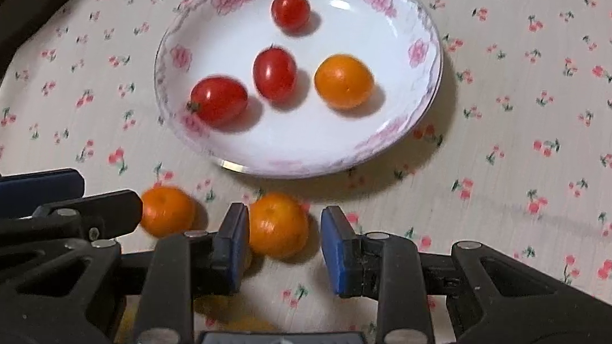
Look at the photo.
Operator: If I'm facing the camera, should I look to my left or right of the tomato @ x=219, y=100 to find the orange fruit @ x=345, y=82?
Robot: left
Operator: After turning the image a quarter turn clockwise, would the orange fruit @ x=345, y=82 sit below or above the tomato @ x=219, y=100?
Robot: below
